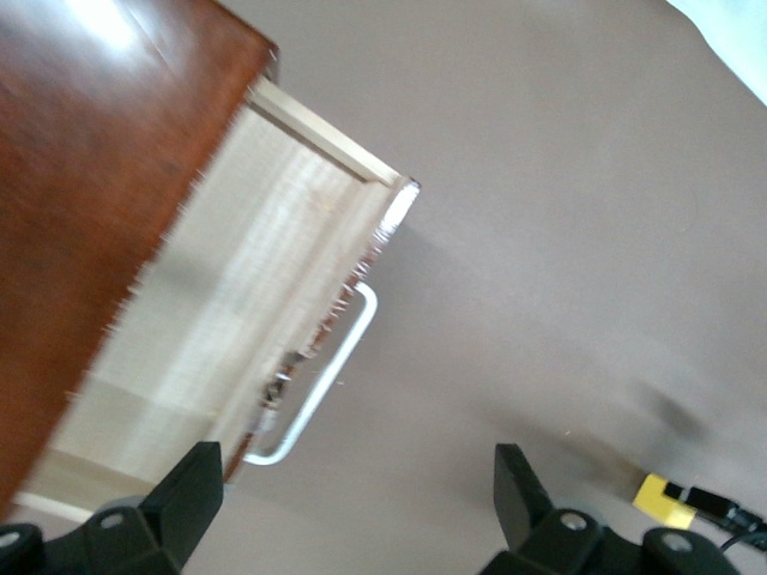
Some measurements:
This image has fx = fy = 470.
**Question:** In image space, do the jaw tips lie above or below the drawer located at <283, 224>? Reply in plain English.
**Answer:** The jaw tips appear below the drawer located at <283, 224> in the image.

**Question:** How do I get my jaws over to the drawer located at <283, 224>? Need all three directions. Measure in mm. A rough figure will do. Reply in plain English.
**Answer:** To get to the drawer located at <283, 224>: 71 mm left, 98 mm up and 207 mm forward.

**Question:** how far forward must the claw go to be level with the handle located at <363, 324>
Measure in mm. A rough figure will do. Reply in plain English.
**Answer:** Still 349 mm.

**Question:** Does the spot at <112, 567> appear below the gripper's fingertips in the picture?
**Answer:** Yes.

